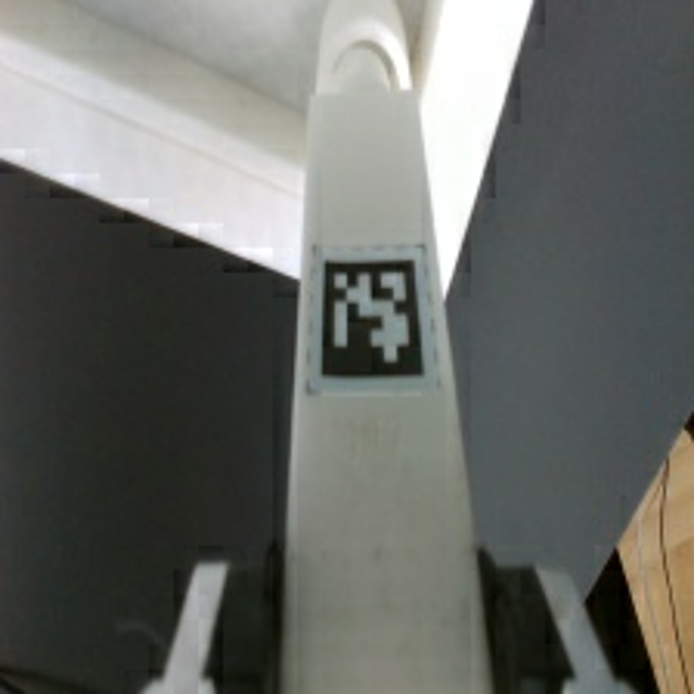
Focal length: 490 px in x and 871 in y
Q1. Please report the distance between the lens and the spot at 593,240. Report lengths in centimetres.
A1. 22.2 centimetres

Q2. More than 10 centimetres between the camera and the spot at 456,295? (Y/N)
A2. Y

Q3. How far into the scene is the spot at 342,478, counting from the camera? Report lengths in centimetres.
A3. 8.2 centimetres

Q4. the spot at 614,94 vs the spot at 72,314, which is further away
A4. The spot at 72,314

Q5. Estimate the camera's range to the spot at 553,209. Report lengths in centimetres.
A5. 21.7 centimetres

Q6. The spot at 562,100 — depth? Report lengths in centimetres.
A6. 19.9 centimetres

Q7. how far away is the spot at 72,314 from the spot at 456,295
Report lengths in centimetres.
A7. 18.3 centimetres

